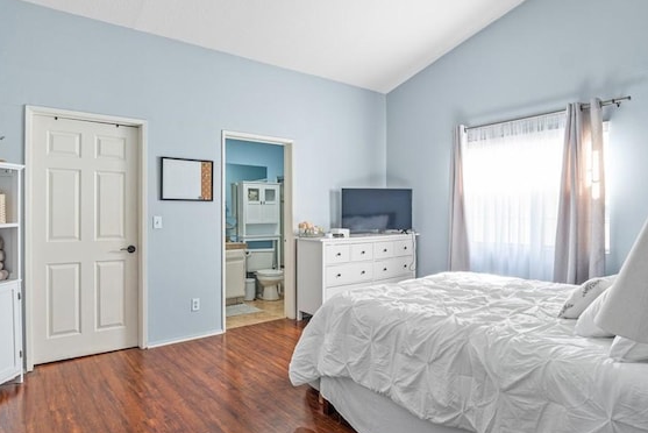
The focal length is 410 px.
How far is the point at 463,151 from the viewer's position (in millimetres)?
4555

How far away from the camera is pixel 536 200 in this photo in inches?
155

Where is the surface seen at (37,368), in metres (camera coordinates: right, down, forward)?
(-2.24, 1.19, 3.25)

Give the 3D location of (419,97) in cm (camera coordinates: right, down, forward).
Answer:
(121, -151, 510)

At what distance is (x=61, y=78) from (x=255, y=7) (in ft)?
5.58

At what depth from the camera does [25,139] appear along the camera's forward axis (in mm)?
3165

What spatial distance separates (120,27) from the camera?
11.7 feet

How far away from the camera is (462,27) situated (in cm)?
435

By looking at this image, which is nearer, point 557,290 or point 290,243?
point 557,290

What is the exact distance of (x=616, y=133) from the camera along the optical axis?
3.44 metres

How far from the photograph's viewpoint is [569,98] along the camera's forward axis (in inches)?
147

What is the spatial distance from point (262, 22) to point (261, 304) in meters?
3.46

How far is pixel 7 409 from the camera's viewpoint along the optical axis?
2.58 m

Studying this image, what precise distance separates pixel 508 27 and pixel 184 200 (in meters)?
3.78

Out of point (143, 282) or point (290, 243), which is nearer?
point (143, 282)

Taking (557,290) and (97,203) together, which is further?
(97,203)

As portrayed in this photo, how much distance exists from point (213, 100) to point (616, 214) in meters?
3.86

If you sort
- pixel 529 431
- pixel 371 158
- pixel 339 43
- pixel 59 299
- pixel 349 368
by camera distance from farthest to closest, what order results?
pixel 371 158 > pixel 339 43 > pixel 59 299 > pixel 349 368 > pixel 529 431

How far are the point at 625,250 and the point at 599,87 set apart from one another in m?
1.44

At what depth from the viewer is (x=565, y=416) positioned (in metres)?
1.40

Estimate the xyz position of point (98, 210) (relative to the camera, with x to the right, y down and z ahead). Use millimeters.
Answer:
(-1957, -57, 3569)

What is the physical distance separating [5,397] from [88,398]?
1.86 ft

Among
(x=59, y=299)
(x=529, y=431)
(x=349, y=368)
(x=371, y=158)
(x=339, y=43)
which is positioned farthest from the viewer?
(x=371, y=158)
